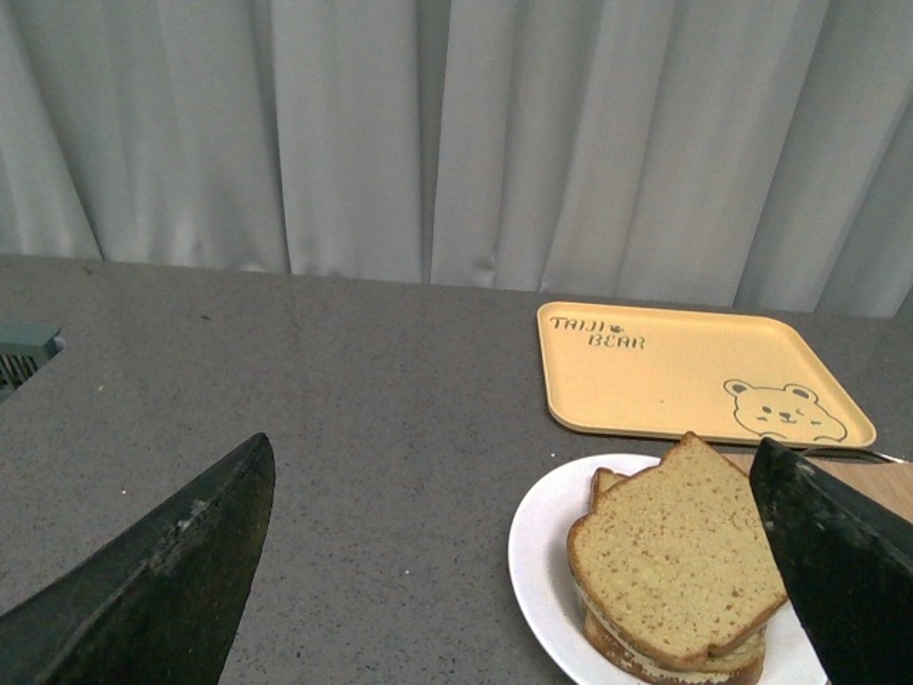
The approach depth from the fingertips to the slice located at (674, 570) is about 5.7in.
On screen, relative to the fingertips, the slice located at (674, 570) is lower.
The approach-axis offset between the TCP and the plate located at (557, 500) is 8.9in.
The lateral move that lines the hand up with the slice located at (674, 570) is 4.6in to the right.
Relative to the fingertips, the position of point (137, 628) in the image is lower.
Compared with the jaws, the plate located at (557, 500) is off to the right.
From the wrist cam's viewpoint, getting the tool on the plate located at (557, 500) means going down.
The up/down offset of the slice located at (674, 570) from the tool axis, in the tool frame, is 8.3in down.
